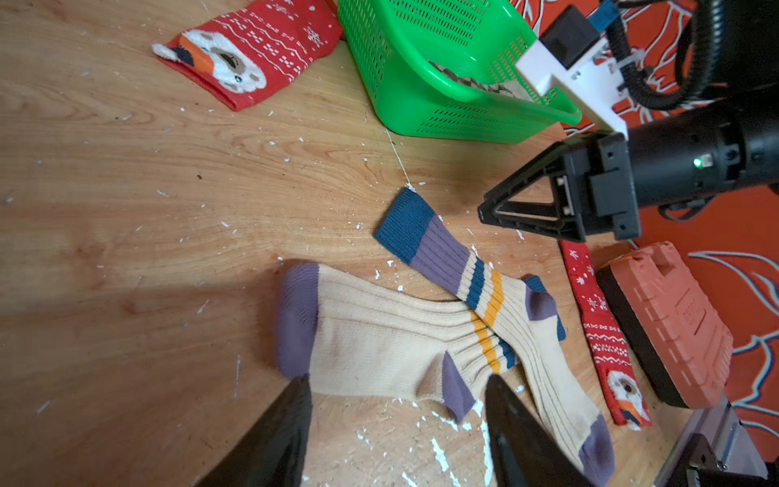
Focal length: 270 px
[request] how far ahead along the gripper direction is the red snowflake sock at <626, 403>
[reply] Roughly 5.3in ahead of the tips.
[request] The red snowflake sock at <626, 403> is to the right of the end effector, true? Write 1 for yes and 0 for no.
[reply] 1
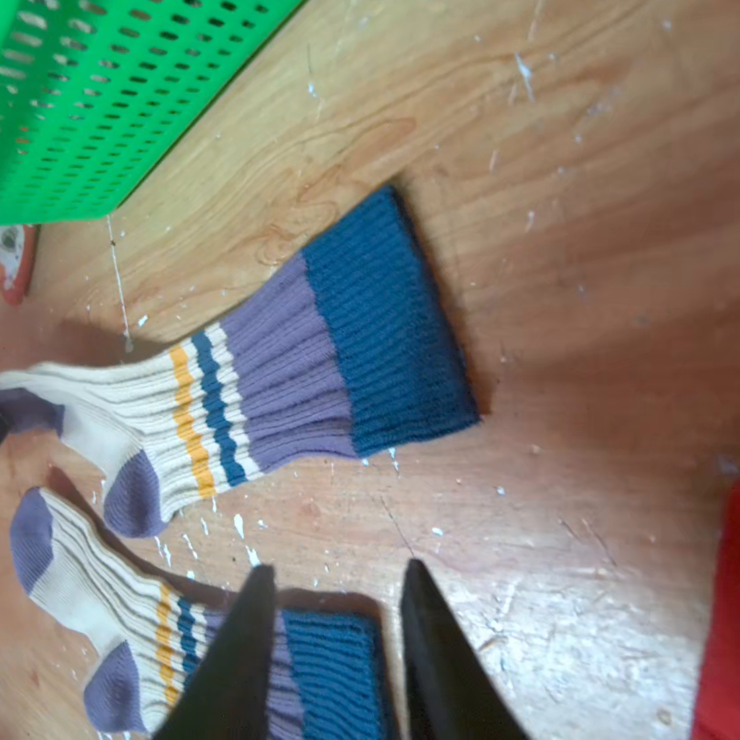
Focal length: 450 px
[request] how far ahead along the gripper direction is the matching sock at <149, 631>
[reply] Roughly 3.3in ahead of the tips.
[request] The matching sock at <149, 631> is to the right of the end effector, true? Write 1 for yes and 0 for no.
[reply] 0
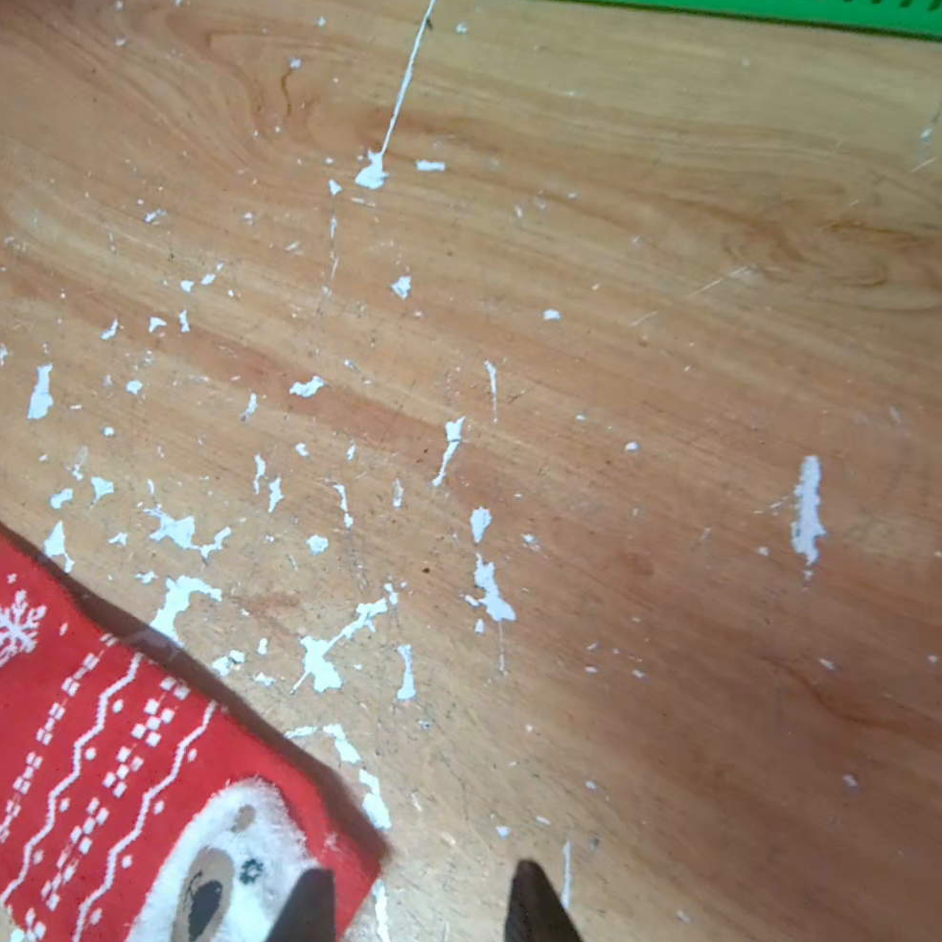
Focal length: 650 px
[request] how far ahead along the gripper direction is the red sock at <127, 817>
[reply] Roughly 2.8in ahead of the tips.
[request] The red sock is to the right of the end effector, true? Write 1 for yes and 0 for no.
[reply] 0
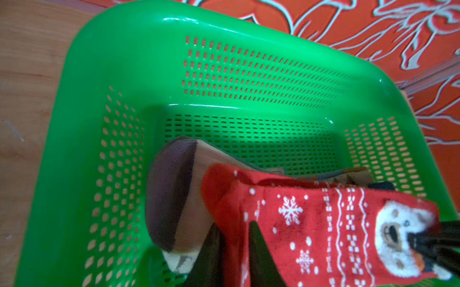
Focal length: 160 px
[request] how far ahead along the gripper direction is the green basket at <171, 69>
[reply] Roughly 4.4in ahead of the tips.
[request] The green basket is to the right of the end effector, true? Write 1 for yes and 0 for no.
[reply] 0
